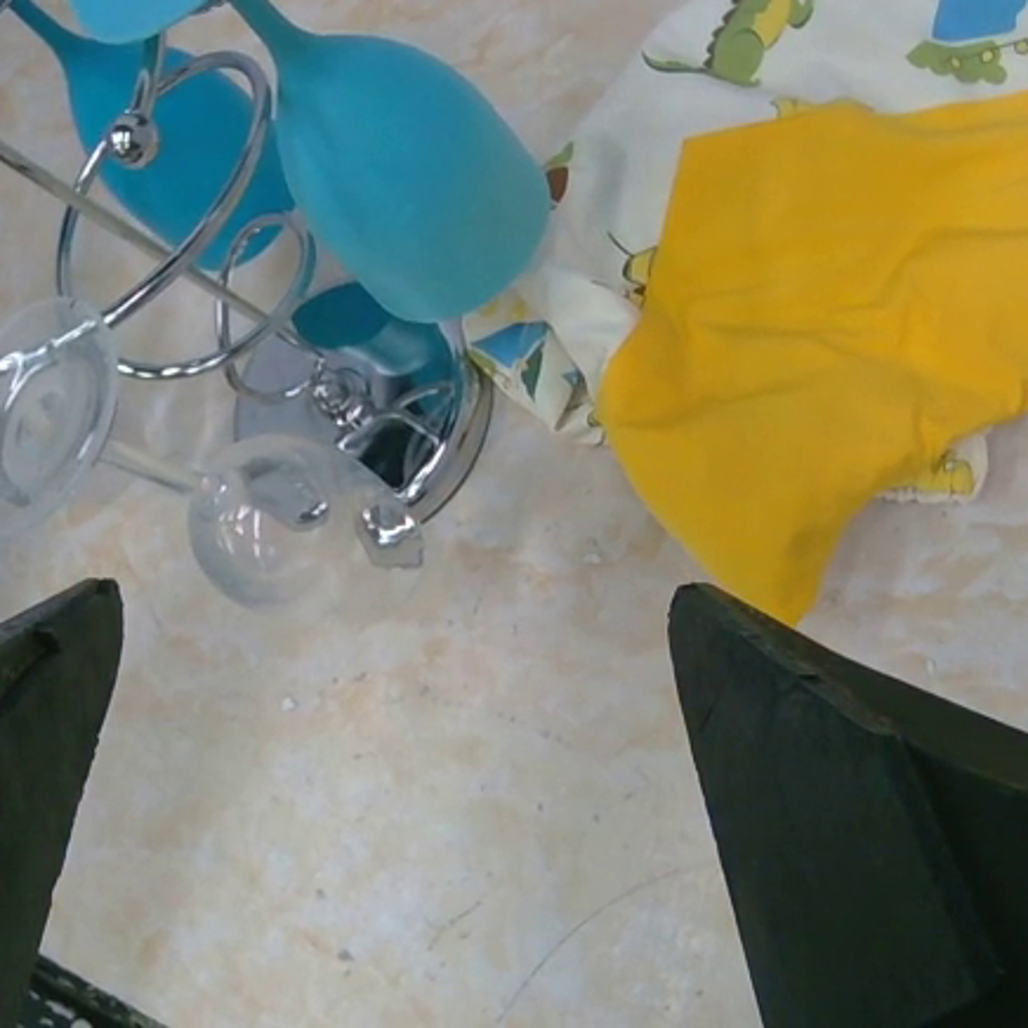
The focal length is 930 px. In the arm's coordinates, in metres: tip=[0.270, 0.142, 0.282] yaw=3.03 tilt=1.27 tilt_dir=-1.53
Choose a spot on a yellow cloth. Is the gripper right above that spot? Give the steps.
Yellow cloth: at (878, 286)
Spot straight below the gripper: (700, 727)
Offset right in the image ≈ 0.092 m
Offset up in the image ≈ 0.159 m
Image right, in the arm's axes = (cos(yaw), sin(yaw)) = (cos(3.03), sin(3.03)) = (-0.994, 0.111)
Image up, in the arm's axes = (-sin(yaw), cos(yaw)) = (-0.111, -0.994)
Move = offset right × image right + offset up × image up = 0.092 × (-0.994, 0.111) + 0.159 × (-0.111, -0.994) = (-0.109, -0.148) m
Target = tip + move = (0.270, 0.142) + (-0.109, -0.148) = (0.161, -0.006) m
Distance to move = √((-0.109)² + (-0.148)²) = 0.184 m
Lined up (within 0.02 m)? 0.184 ≥ 0.02, so no
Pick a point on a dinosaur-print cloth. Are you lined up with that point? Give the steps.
Dinosaur-print cloth: at (951, 8)
Spot straight below the gripper: (700, 727)
Offset right in the image ≈ 0.136 m
Offset up in the image ≈ 0.263 m
Image right, in the arm's axes = (cos(yaw), sin(yaw)) = (cos(3.03), sin(3.03)) = (-0.994, 0.111)
Image up, in the arm's axes = (-sin(yaw), cos(yaw)) = (-0.111, -0.994)
Move = offset right × image right + offset up × image up = 0.136 × (-0.994, 0.111) + 0.263 × (-0.111, -0.994) = (-0.164, -0.246) m
Target = tip + move = (0.270, 0.142) + (-0.164, -0.246) = (0.106, -0.104) m
Distance to move = √((-0.164)² + (-0.246)²) = 0.296 m
Lined up (within 0.02 m)? 0.296 ≥ 0.02, so no
